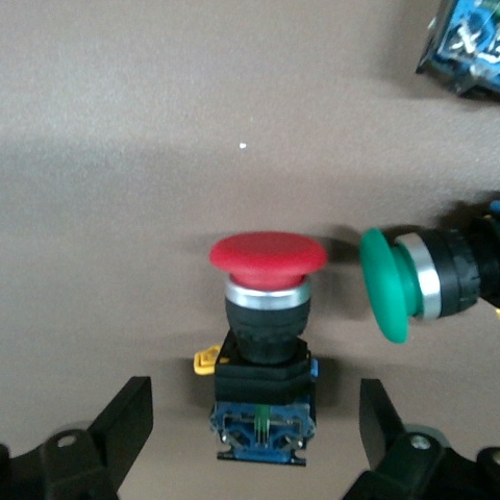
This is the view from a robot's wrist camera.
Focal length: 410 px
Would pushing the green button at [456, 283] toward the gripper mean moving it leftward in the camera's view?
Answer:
Yes
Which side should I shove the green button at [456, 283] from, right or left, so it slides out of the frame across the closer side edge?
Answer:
Left
